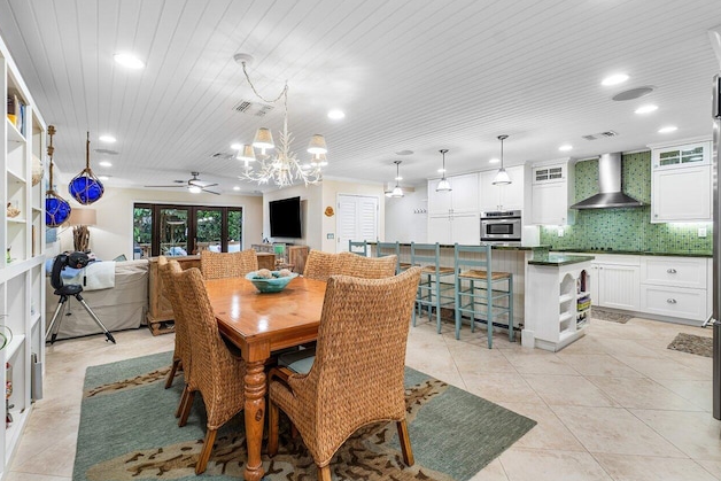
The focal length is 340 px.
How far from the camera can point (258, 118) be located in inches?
138

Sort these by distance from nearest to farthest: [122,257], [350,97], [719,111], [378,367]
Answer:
[378,367] → [719,111] → [350,97] → [122,257]

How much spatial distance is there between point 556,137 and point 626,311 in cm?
272

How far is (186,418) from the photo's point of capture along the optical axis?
2.01 meters

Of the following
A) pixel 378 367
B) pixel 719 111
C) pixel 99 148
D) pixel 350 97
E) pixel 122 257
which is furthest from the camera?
pixel 122 257

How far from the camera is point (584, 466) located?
168cm

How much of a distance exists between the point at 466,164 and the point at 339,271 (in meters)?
3.80

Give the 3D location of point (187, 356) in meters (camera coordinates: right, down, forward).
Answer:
(-1.03, 0.69, 2.02)

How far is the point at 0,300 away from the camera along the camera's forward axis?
1625mm

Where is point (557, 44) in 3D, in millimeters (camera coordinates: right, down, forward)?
(1258, -1254, 2159)

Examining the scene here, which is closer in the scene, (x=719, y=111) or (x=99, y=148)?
(x=719, y=111)

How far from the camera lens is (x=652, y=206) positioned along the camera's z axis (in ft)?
15.3

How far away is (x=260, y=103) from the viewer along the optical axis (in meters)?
3.12

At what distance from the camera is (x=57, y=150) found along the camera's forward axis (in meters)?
4.95

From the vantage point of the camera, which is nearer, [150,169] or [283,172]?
[283,172]

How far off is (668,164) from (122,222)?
10748mm

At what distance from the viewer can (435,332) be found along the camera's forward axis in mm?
3937

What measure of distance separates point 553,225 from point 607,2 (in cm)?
439

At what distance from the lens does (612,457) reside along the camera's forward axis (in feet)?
5.73

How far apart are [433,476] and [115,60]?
3201 millimetres

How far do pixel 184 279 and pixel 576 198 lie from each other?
598 centimetres

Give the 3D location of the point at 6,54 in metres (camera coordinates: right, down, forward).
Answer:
(-1.63, -0.85, 1.56)

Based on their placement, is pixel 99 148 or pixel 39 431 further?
pixel 99 148
